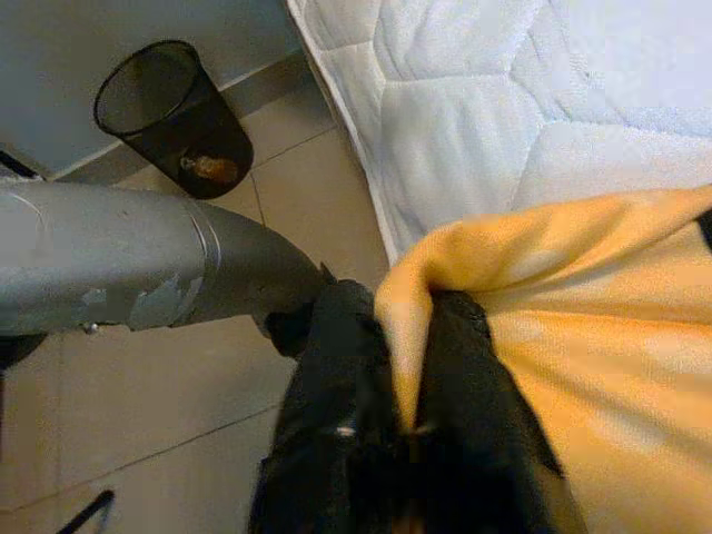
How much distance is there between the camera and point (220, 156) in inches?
36.76

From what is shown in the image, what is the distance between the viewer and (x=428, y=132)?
218mm

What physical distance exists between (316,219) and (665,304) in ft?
2.65

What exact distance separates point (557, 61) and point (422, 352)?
15.4cm

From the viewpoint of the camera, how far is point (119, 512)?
84.4 cm

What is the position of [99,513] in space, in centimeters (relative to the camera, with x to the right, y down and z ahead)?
(-48.2, 47.0, 85.3)

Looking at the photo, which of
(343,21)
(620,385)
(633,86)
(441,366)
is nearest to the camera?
(441,366)

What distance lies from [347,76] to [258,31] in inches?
30.15

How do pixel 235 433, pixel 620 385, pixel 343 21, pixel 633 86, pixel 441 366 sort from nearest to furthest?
pixel 441 366
pixel 620 385
pixel 633 86
pixel 343 21
pixel 235 433

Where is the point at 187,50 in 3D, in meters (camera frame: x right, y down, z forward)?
(-0.322, -0.412, 0.862)

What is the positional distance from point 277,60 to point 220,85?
14.5cm

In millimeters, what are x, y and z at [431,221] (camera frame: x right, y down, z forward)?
(38, -21, 222)

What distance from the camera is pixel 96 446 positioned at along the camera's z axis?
89.1cm

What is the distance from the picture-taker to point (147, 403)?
2.901 ft

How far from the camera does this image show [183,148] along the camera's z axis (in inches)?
35.41

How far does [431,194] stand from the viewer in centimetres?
22.0

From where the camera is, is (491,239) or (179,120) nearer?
(491,239)

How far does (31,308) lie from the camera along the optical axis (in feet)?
0.79

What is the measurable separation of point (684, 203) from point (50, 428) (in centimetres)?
114.8

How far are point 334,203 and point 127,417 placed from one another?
58.7 cm

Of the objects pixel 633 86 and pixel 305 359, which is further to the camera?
pixel 633 86

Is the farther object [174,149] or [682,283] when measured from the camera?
[174,149]

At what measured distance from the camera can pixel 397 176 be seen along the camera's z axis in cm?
25.3
